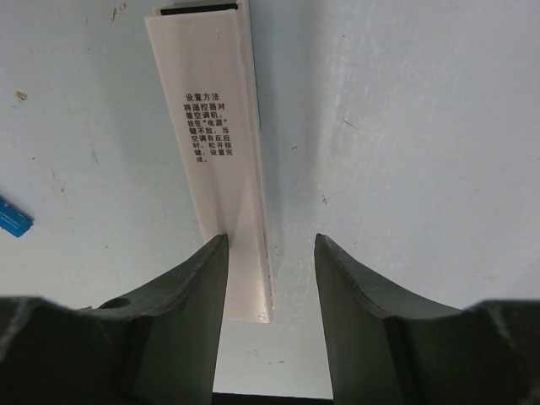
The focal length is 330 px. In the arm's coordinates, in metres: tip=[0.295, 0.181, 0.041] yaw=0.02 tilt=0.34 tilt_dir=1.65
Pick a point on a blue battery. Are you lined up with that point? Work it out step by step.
Blue battery: at (15, 223)
Spot straight below the gripper: (271, 237)
Offset right in the picture ≈ -0.136 m
Offset up in the picture ≈ -0.004 m
Picture right, in the arm's axes = (cos(yaw), sin(yaw)) = (cos(0.02), sin(0.02)) = (1.000, 0.020)
Picture up, in the arm's axes = (-sin(yaw), cos(yaw)) = (-0.020, 1.000)
Move = offset right × picture right + offset up × picture up = -0.136 × (1.000, 0.020) + (-0.004) × (-0.020, 1.000) = (-0.136, -0.007) m
New position = tip + move = (0.295, 0.181) + (-0.136, -0.007) = (0.159, 0.174) m
Length of the move = √((-0.136)² + (-0.007)²) = 0.136 m
Lined up (within 0.02 m)? 0.136 ≥ 0.02, so no
